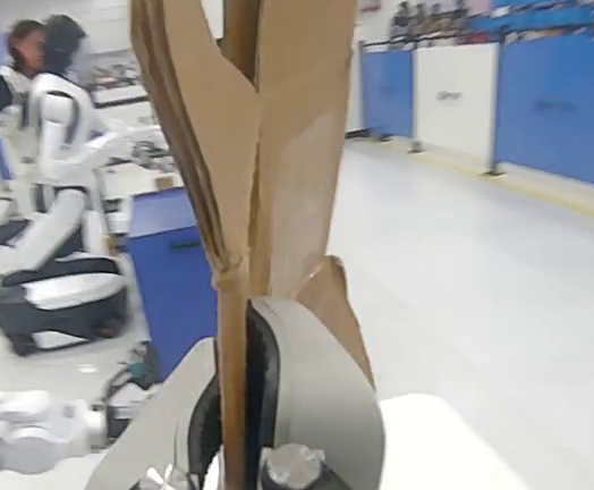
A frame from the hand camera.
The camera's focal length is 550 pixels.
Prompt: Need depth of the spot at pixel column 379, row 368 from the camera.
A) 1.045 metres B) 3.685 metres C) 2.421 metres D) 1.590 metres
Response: C

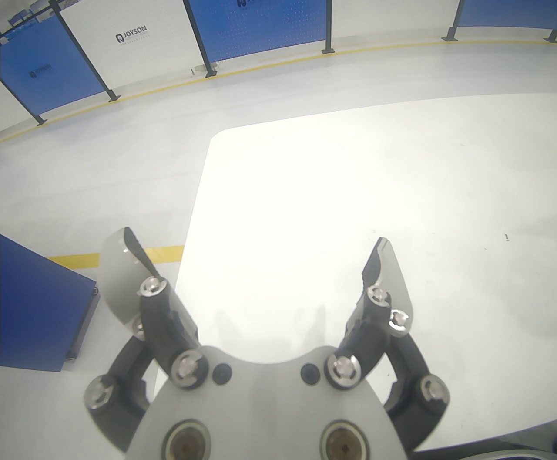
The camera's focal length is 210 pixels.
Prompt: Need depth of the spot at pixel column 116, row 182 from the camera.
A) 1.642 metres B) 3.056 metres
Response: A

